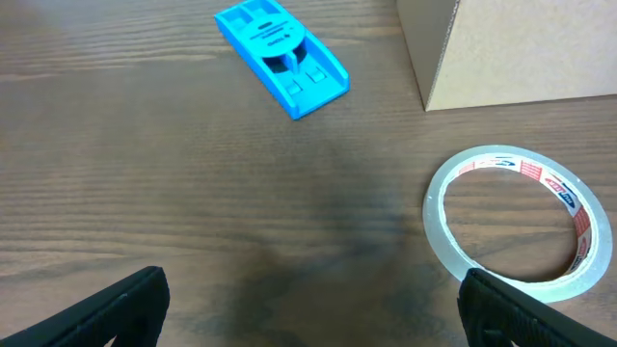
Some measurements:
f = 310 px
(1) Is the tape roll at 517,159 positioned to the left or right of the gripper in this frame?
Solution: Right
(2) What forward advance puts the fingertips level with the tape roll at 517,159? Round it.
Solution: 0.11 m
